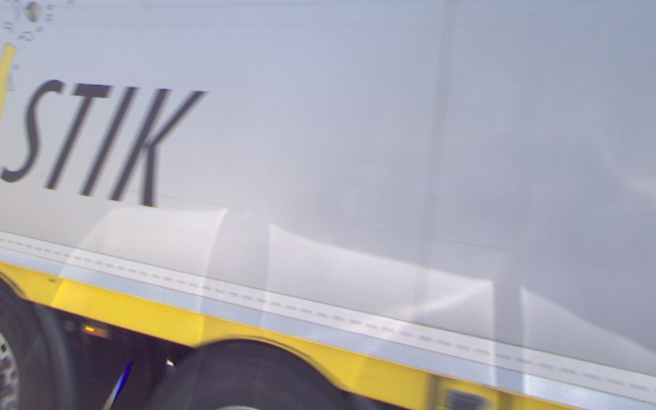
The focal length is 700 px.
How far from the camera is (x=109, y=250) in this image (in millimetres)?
2351

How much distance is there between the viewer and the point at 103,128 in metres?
2.37

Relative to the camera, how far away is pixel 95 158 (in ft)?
7.80

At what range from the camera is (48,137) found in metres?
2.48

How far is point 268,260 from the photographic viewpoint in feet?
6.87

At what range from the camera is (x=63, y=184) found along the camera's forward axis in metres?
2.47

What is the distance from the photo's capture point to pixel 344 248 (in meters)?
2.05
